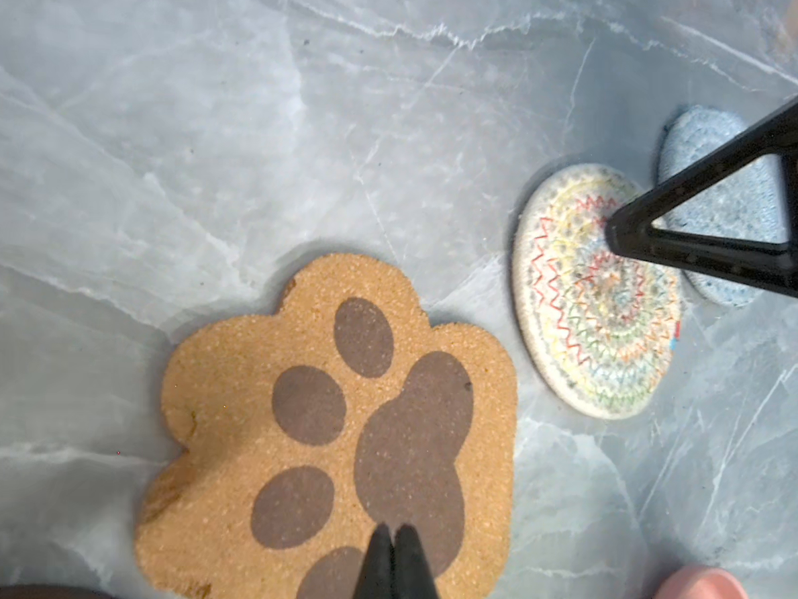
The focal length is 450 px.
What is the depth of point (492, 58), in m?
0.192
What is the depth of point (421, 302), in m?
0.164
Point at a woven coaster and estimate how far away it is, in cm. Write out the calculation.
Position in the image: (596, 304)
Edges: (544, 183), (645, 404)
Span in pixels = sqrt((645 - 544)**2 + (404 - 183)**2) = 243 px
True span ~ 10.3 cm
Distance from the camera = focal length * true span / span in pixels = 450 * 10.3 / 243 = 19.1 cm
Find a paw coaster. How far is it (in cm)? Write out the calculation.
Position in the image: (337, 410)
Edges: (151, 579), (511, 362)
Span in pixels = sqrt((511 - 151)**2 + (579 - 362)**2) = 420 px
True span ~ 12.6 cm
Distance from the camera = focal length * true span / span in pixels = 450 * 12.6 / 420 = 13.5 cm
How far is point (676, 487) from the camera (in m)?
0.217
